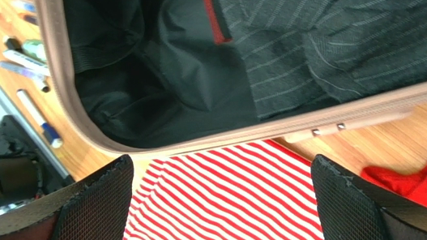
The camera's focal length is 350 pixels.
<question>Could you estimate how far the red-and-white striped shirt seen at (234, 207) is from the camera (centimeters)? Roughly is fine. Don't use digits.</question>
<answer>Thirty-five centimetres.</answer>
